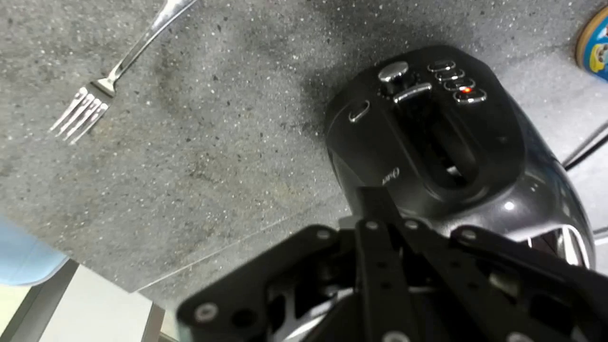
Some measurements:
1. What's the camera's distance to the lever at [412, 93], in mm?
Looks like 267 mm.
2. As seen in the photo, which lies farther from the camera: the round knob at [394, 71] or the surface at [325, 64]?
The surface at [325, 64] is further away.
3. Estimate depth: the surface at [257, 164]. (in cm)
That's 37.4 cm.
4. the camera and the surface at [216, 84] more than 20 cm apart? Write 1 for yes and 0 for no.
1
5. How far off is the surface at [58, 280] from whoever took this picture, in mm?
The camera is 1375 mm from the surface at [58, 280].
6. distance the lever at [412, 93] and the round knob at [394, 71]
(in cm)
My estimate is 2.3 cm.
